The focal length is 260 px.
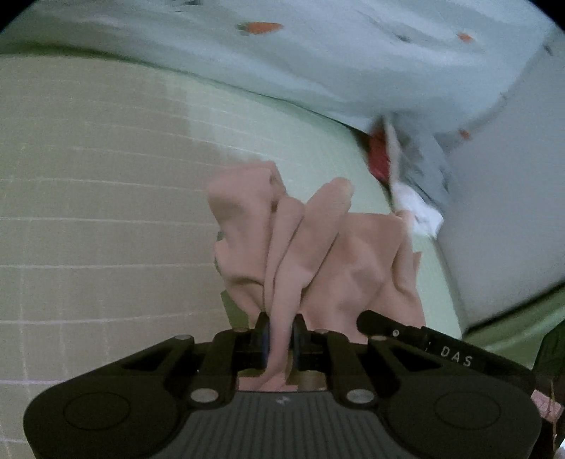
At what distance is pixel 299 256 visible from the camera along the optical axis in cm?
14.3

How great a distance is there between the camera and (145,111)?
0.274 meters

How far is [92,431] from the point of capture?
3.7cm

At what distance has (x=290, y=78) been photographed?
437 mm

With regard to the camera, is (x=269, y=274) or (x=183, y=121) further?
(x=183, y=121)

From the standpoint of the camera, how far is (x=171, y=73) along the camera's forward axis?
0.345m

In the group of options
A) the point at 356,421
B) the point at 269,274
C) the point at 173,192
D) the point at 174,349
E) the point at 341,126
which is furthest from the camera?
the point at 341,126

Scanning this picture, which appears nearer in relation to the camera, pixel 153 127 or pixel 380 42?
pixel 153 127

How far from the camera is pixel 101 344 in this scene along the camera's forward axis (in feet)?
0.486

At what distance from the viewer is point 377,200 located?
0.563m

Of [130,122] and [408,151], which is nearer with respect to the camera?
[130,122]

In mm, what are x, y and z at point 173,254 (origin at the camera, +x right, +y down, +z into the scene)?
(-95, -2, 215)

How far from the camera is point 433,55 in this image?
14.97 inches

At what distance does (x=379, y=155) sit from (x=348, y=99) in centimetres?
18.3

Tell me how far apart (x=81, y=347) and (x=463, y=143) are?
1.041 m

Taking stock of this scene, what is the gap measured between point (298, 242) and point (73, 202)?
0.199 meters

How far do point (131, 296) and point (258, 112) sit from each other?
0.402 metres

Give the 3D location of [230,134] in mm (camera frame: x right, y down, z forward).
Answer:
(-77, -178, 349)

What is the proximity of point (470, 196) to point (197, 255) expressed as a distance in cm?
83.7

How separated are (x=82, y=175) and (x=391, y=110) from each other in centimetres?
69.4

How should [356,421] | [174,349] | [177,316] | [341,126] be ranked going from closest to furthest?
[356,421], [174,349], [177,316], [341,126]

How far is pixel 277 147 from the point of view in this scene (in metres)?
0.409

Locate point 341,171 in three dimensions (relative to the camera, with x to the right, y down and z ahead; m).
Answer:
(0.119, -0.177, 0.514)
